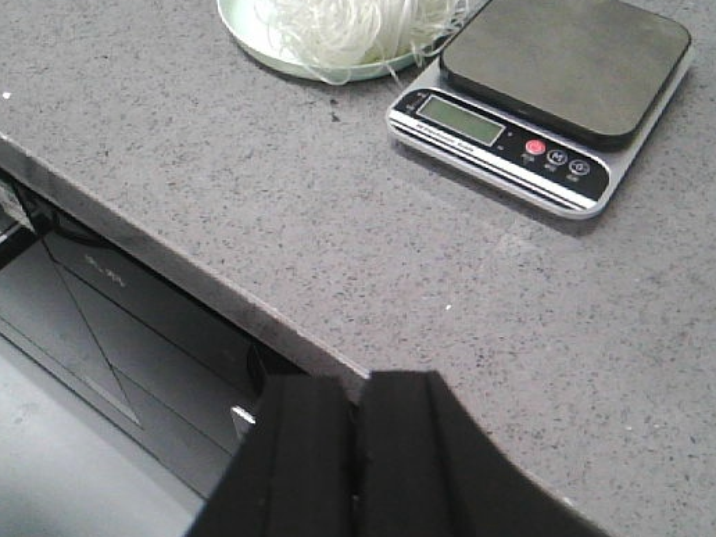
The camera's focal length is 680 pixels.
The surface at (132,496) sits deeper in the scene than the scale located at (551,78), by 74cm.
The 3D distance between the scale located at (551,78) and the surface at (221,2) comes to 25cm.
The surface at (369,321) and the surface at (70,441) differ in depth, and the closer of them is the surface at (369,321).
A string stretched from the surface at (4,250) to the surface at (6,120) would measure 27cm.
